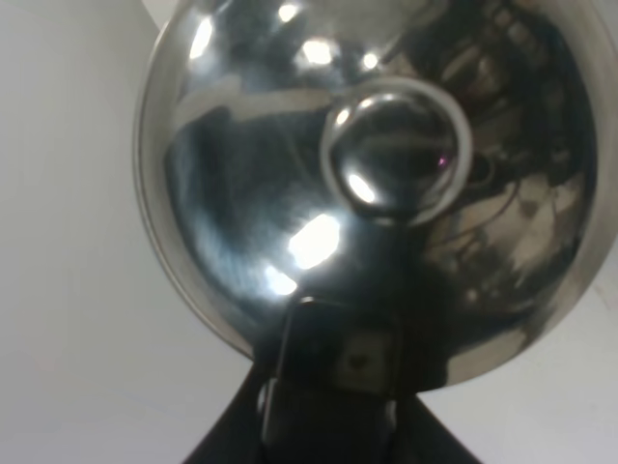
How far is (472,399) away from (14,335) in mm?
274

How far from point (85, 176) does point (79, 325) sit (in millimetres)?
90

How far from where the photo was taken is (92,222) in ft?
1.16

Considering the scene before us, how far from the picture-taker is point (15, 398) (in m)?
0.36

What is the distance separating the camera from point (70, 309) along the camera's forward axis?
35.8 centimetres

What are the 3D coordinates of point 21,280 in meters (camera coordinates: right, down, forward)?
(-0.178, 0.027, 0.360)

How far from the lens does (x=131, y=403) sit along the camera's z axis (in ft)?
1.16

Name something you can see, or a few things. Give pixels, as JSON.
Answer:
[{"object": "stainless steel teapot", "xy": [291, 222]}]

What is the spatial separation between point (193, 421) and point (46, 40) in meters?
0.24

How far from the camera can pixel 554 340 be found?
270 mm

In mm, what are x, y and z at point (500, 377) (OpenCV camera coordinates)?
(96, 73, 304)

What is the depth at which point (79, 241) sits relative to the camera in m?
0.35

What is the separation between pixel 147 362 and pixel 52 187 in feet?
0.39

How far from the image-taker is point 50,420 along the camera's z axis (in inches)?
14.21

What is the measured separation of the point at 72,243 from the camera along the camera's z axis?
35.5cm
